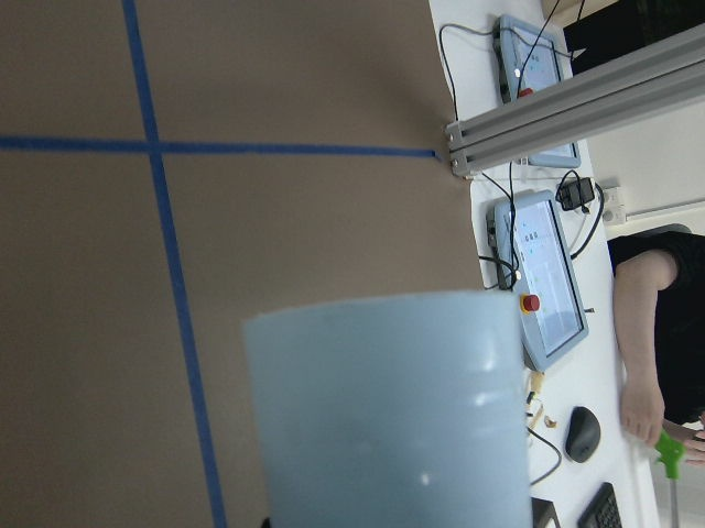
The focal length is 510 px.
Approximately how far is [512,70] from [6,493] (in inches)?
37.95

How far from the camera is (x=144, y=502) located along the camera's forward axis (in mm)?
347

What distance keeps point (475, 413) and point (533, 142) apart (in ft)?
1.699

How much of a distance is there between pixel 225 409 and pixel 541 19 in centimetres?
111.6

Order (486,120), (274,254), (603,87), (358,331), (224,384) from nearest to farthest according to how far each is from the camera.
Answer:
(358,331) → (224,384) → (274,254) → (603,87) → (486,120)

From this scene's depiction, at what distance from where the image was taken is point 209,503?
0.378m

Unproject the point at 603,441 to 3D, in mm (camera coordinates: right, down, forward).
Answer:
(513, 370, 1047)

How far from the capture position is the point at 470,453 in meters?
0.099

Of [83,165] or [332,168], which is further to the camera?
[332,168]

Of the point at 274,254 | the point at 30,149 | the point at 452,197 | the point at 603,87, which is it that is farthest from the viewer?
the point at 452,197

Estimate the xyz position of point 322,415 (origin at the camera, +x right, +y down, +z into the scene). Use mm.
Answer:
(-6, 30, 99)

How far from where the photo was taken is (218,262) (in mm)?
409

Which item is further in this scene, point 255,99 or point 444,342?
point 255,99

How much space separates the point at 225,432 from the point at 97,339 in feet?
0.393

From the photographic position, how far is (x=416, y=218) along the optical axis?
1.910 ft

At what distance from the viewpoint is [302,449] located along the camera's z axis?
0.339 ft

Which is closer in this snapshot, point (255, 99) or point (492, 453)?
point (492, 453)

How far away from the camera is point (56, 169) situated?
1.112ft

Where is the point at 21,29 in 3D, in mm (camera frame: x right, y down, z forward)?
(-221, -156, 337)

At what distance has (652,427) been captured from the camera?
109.0 centimetres

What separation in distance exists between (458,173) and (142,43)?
1.257ft

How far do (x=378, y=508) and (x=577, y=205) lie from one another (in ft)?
3.630

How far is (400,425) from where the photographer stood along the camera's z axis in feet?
0.315
